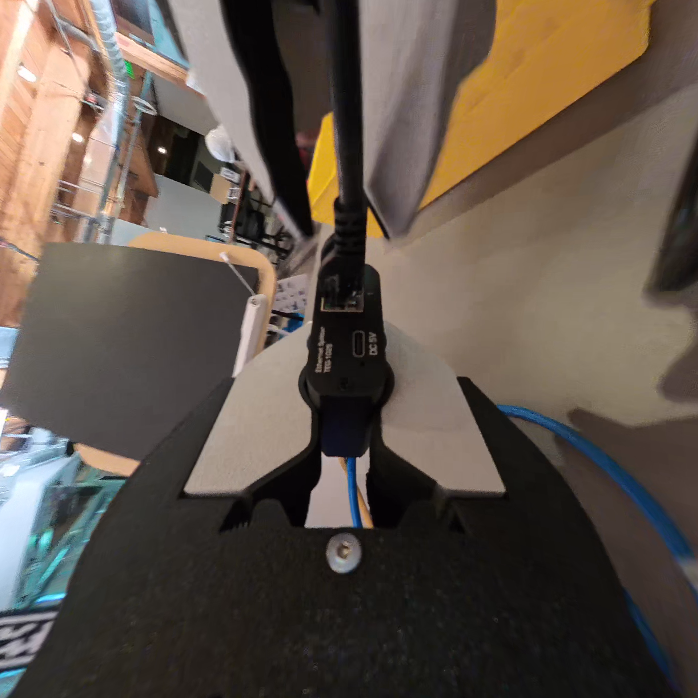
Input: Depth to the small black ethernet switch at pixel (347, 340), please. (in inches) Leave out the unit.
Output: 3.3
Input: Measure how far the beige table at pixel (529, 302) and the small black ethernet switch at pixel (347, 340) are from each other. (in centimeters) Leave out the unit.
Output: 15.7
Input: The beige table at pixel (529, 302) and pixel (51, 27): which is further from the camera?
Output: pixel (51, 27)
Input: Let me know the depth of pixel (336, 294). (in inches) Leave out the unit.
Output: 3.6
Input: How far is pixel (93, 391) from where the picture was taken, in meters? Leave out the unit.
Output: 0.420
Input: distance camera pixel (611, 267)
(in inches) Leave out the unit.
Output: 5.9
